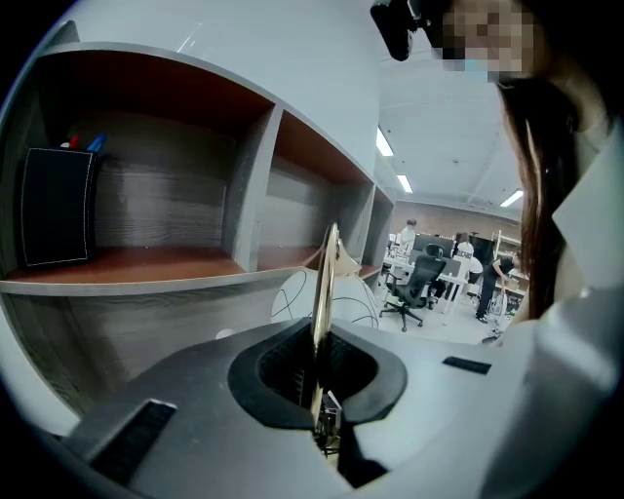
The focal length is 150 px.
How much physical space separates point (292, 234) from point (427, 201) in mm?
4949

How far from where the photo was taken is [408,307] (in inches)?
67.90

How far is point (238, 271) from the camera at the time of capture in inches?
6.05

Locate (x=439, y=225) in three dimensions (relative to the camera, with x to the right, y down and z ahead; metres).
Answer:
(3.740, -0.693, 3.497)

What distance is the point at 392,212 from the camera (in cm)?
53.6

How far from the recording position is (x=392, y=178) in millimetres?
3389

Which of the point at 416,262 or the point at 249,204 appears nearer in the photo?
the point at 249,204

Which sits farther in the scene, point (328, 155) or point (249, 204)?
point (328, 155)

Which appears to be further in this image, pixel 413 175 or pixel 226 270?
pixel 413 175

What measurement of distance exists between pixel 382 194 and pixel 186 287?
0.504 m

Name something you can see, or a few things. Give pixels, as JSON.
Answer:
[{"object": "shade", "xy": [353, 304]}]

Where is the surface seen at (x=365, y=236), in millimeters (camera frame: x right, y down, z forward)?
(140, -34, 370)

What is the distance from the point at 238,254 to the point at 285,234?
0.585 ft

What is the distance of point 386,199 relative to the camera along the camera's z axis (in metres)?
0.469

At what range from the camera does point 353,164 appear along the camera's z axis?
0.860 feet

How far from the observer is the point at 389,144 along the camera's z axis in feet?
5.449

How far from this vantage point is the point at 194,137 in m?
0.160

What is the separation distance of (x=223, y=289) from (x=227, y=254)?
0.113 metres
